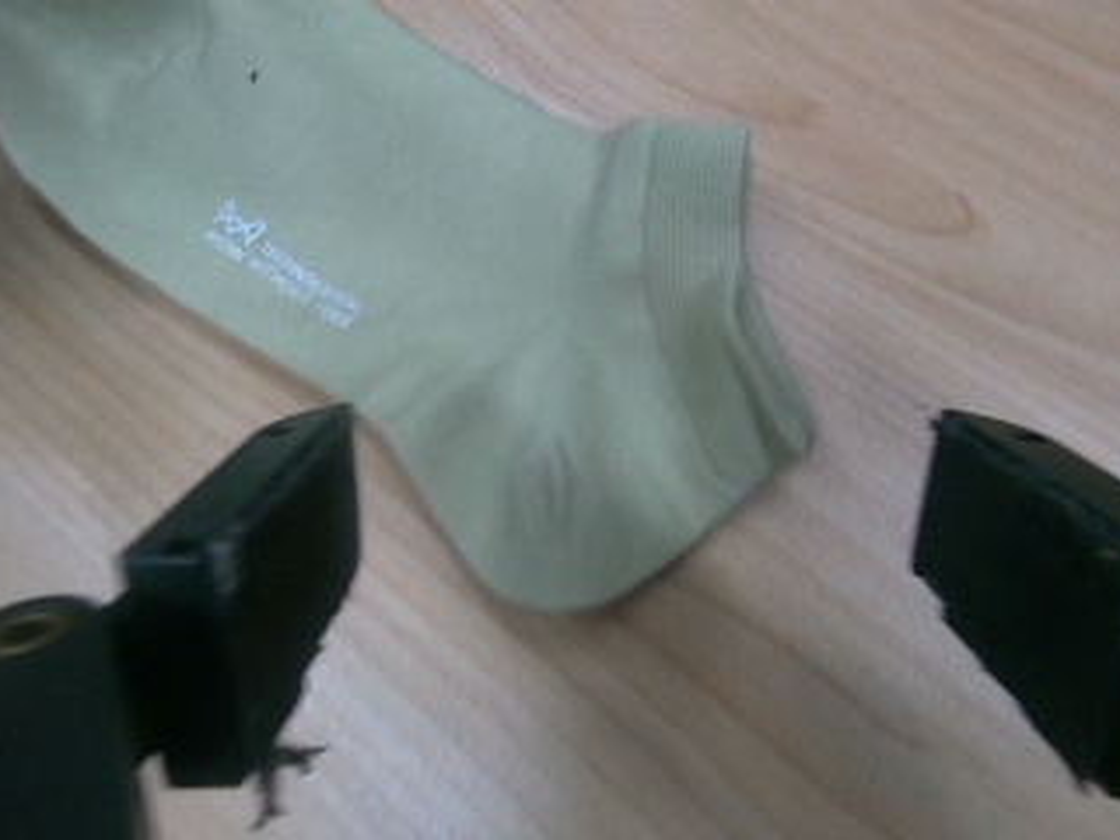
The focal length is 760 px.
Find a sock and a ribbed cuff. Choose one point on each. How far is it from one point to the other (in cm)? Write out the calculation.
Sock: at (474, 257), depth ≈ 16.5 cm
Ribbed cuff: at (736, 376), depth ≈ 15.5 cm
Difference across the image ≈ 6.1 cm
Depth difference = 16.5 − 15.5 = 1.0 cm
Total distance = √(difference across the image² + depth difference²) = √(6.1² + 1.0²) = 6.2 cm
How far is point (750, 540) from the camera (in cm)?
14.7
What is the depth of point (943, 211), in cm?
16.2
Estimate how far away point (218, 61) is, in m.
0.181
